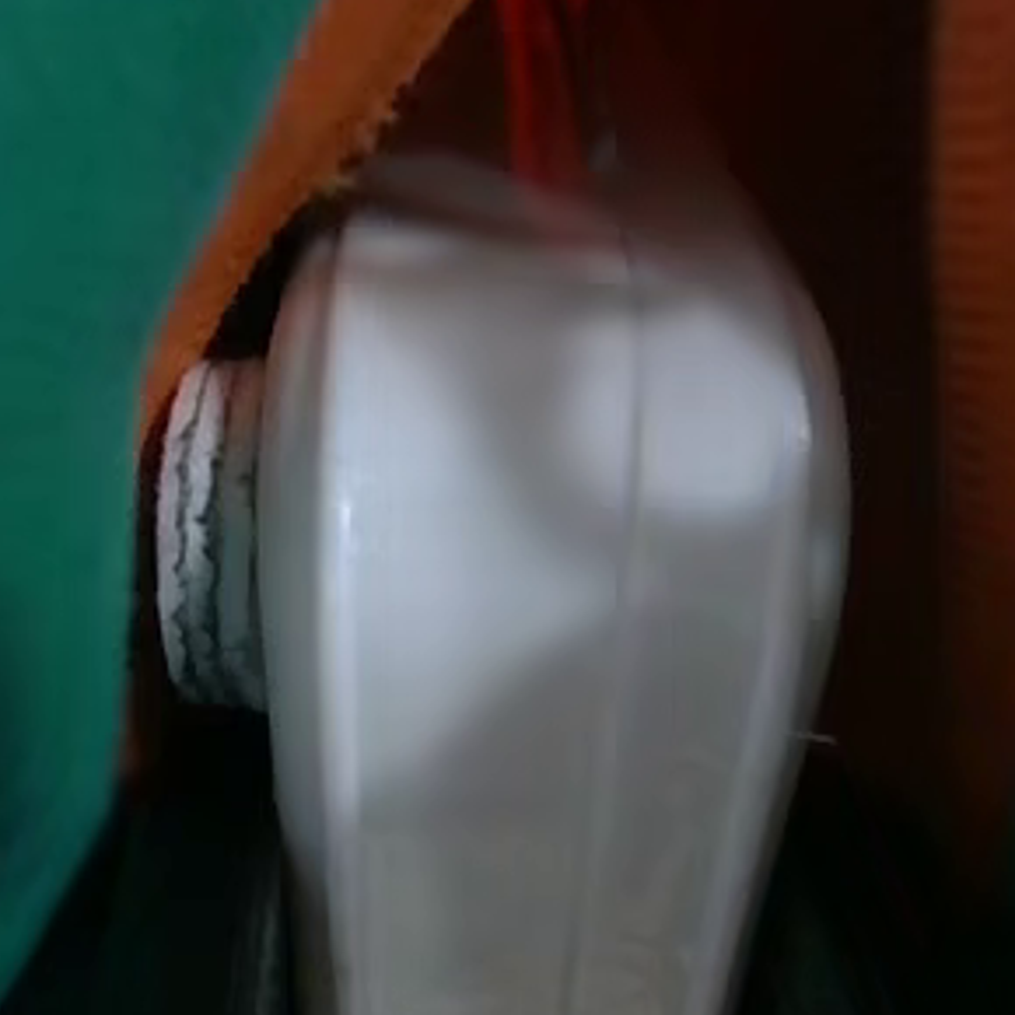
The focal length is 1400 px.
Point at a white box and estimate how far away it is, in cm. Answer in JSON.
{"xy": [533, 785], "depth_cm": 6.6}
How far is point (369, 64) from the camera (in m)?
0.064
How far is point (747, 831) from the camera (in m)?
0.068
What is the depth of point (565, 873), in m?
0.068
